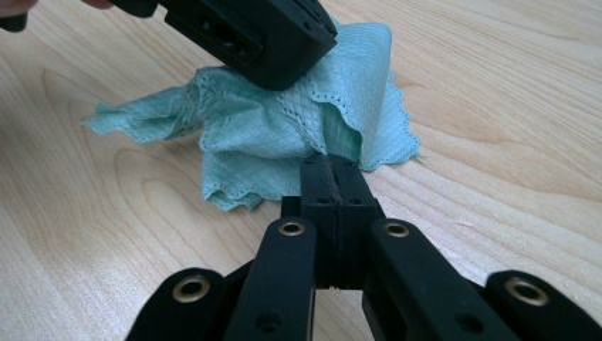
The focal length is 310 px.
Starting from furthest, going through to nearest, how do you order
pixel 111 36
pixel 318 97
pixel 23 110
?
pixel 111 36 > pixel 23 110 > pixel 318 97

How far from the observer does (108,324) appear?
10.4cm

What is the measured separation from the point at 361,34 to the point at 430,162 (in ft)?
0.210

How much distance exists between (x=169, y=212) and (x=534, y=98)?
184mm

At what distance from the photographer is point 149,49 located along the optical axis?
0.572 ft

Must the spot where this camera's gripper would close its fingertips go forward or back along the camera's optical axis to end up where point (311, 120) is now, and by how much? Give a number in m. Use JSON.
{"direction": "back", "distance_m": 0.020}

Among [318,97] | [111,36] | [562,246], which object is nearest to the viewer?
[318,97]

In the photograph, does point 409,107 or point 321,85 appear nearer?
point 321,85

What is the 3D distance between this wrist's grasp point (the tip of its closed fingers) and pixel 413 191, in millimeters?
43

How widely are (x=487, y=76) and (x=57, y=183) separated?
0.215m

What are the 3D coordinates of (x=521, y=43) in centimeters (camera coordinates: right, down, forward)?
(13.0, -7.4, 17.9)

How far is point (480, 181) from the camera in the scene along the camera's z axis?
133 millimetres

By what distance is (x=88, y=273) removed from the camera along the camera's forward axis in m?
0.113

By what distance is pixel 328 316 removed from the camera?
106mm

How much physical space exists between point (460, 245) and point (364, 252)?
65mm

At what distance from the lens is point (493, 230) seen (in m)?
0.121

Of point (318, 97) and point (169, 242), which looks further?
point (169, 242)

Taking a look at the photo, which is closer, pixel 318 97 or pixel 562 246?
pixel 318 97

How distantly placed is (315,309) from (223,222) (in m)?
0.048

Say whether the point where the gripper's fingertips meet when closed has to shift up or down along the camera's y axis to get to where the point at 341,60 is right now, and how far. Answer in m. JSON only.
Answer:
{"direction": "up", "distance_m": 0.041}

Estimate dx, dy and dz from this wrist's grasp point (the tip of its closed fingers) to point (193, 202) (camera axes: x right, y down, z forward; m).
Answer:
(-0.053, 0.007, 0.015)

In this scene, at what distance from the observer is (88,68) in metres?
0.166

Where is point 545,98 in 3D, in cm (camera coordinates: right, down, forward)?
(12.6, -3.7, 15.7)

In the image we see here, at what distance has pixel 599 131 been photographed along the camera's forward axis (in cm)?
14.7

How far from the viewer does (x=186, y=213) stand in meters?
0.124

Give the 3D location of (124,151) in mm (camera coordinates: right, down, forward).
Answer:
(-80, -9, 139)

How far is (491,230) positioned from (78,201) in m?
0.168
